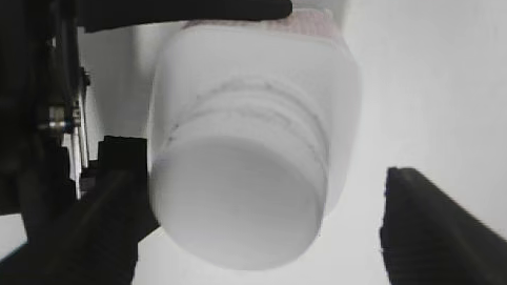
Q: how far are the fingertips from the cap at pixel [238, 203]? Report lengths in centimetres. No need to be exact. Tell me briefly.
I estimate 1 centimetre.

